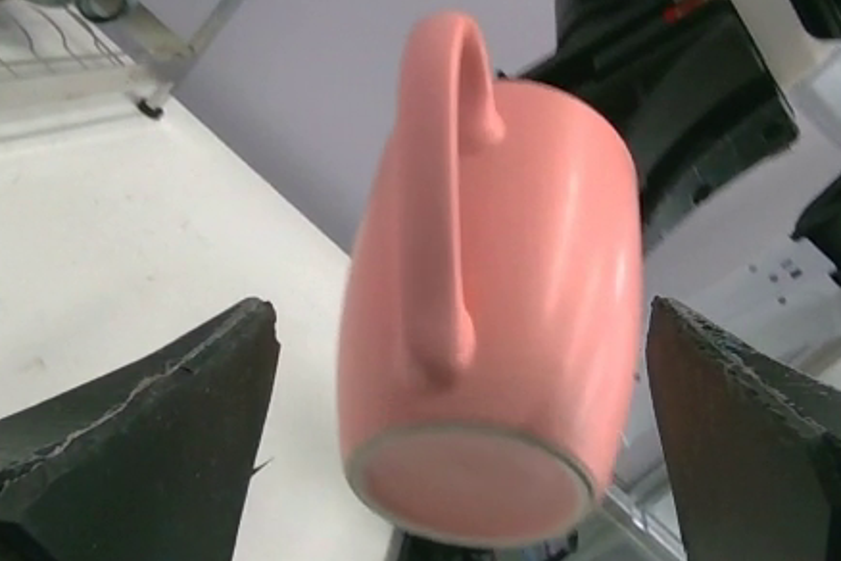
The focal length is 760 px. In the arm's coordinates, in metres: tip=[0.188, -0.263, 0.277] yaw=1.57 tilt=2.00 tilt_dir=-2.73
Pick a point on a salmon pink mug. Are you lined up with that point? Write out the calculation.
Salmon pink mug: pixel (490, 335)
Going straight down, the gripper lands at: (440, 339)
Error right in the image: about 0.008 m
Error up in the image: about 0.005 m
Image right, in the arm's axes = (cos(yaw), sin(yaw)) = (cos(1.57), sin(1.57)) = (0.001, 1.000)
Image up, in the arm's axes = (-sin(yaw), cos(yaw)) = (-1.000, 0.001)
Move = error right * image right + error up * image up = 0.008 * (0.001, 1.000) + 0.005 * (-1.000, 0.001) = (-0.005, 0.008) m
New position = tip + move = (0.188, -0.263) + (-0.005, 0.008) = (0.183, -0.255) m
Length of the move = sqrt((-0.005)^2 + 0.008^2) = 0.009 m
Lined up (within 0.02 m)? 0.009 < 0.02, so yes
